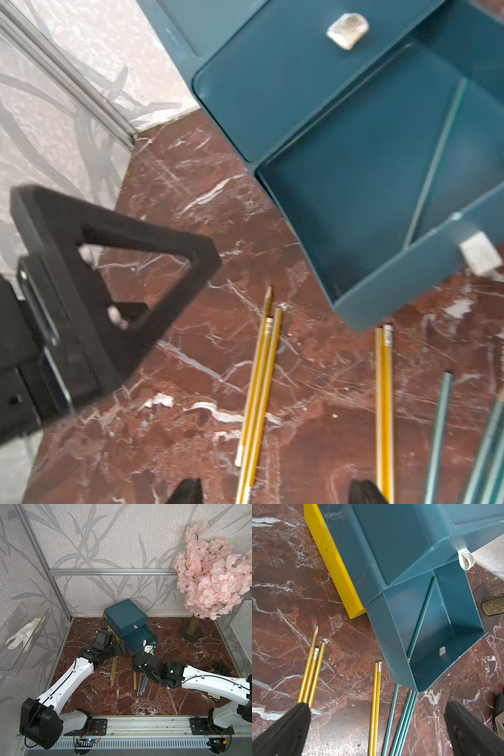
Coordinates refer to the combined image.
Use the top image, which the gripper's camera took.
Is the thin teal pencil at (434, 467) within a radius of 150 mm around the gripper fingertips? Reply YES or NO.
NO
